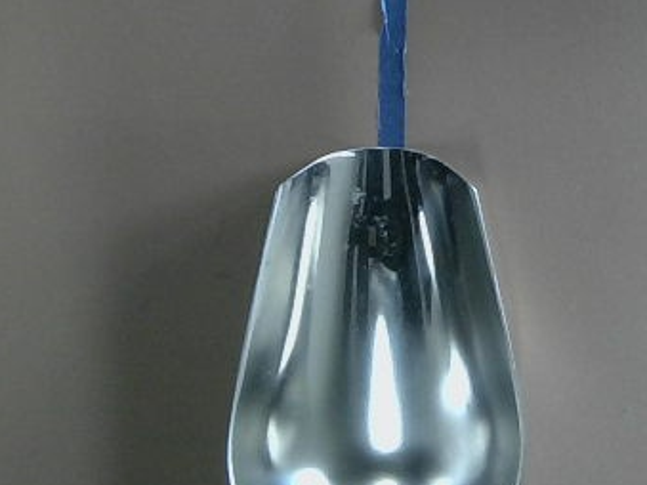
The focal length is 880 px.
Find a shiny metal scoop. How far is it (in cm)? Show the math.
Location: (376, 438)
Endpoints: (241, 369), (512, 369)
Size in pixels = 512 - 241 = 271 px
Real size ≈ 9.4 cm
Depth = focal length * real size / size in pixels = 880 * 9.4 / 271 = 30.5 cm
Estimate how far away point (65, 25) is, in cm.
33.2
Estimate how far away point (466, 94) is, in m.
0.327
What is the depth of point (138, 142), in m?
0.332
